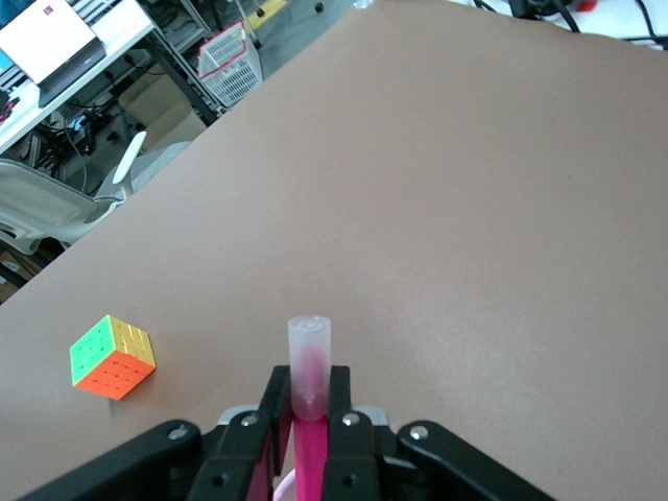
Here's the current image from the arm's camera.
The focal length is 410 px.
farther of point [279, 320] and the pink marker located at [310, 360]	Point [279, 320].
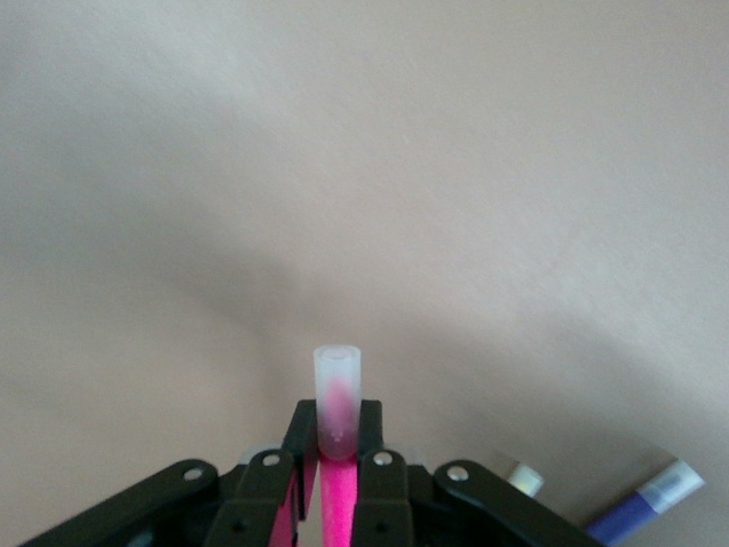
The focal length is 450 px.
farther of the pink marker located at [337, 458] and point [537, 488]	Point [537, 488].
